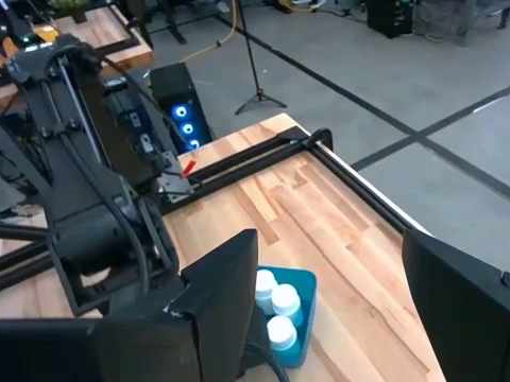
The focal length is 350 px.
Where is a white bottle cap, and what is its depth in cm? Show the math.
Pixel: (282, 330)
Opposite edges: (278, 316), (286, 348)
Span in pixels = sqrt((286 - 278)^2 + (348 - 316)^2) = 33 px
Actual span: about 4.0 cm
Depth = focal length * actual span / span in pixels = 350 * 4.0 / 33 = 42.4 cm
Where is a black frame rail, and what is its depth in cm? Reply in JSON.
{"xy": [24, 263], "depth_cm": 66.0}
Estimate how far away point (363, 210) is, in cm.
67.9
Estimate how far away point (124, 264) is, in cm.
27.9
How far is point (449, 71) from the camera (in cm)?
284.8
